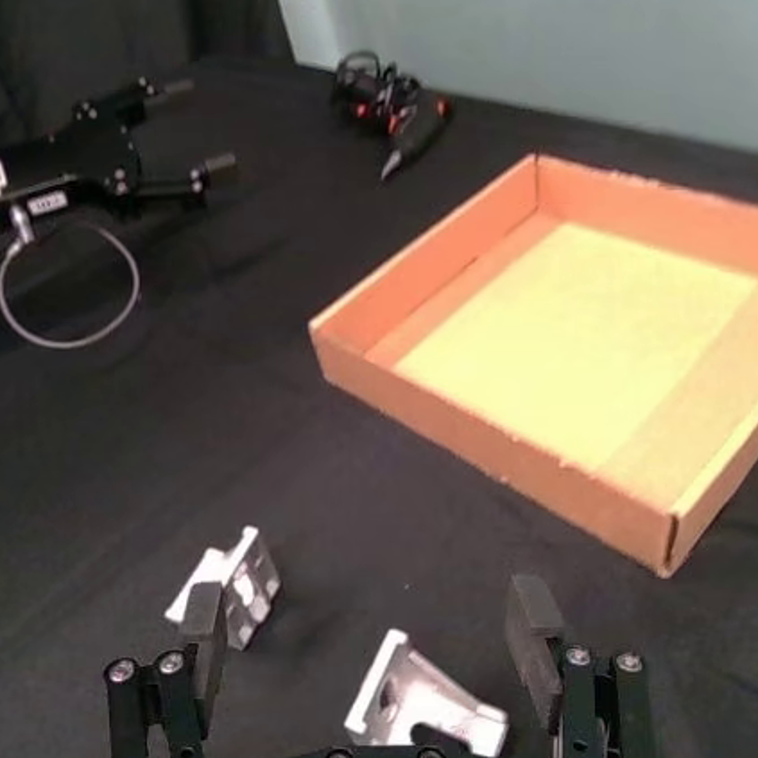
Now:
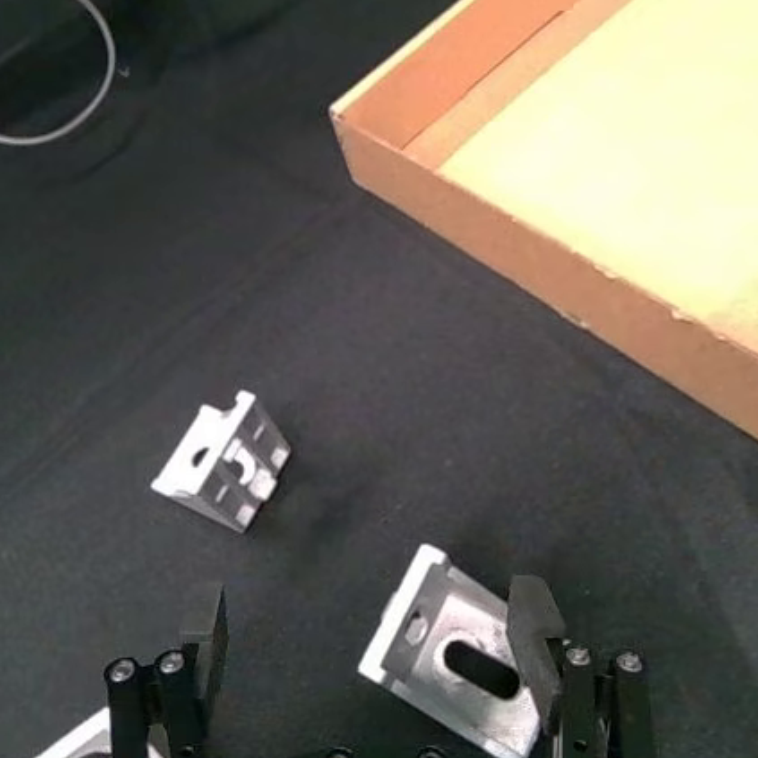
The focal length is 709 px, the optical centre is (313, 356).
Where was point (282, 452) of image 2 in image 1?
[274, 583]
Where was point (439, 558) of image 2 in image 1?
[403, 639]
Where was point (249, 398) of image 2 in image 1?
[253, 532]
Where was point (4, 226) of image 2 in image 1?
[32, 413]
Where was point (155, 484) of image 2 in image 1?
[167, 613]
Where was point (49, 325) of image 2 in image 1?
[72, 491]
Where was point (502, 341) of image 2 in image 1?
[444, 494]
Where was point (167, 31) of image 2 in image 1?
[172, 266]
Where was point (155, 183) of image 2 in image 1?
[163, 380]
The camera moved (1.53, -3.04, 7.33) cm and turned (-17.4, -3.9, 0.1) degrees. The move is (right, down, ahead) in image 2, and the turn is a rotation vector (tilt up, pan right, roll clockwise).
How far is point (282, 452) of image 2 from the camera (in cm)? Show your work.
In image 1: (274, 583)
Lens distortion: small
Corrected for the turn = (274, 583) rotated by (17.4, 3.9, -0.1) degrees = (324, 360)
Parallax in y = 360 - 452 = -92 px
Pixels from centre = 360 - 356 = 4 px
Depth = (focal length · move down - pixels from centre · move ahead) / parallax = (709 · (-3.04) - 4 · 7.33) / (-92) = (-2155.36 - 29.32) / (-92) = -2184.68 / (-92) = 23.7 cm
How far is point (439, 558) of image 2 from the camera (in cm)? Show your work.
In image 1: (403, 639)
Lens distortion: small
Corrected for the turn = (403, 639) rotated by (17.4, 3.9, -0.1) degrees = (445, 411)
Parallax in y = 411 - 558 = -147 px
Pixels from centre = 411 - 356 = 55 px
Depth = (focal length · move down - pixels from centre · move ahead) / parallax = (709 · (-3.04) - 55 · 7.33) / (-147) = (-2155.36 - 403.15) / (-147) = -2558.51 / (-147) = 17.4 cm
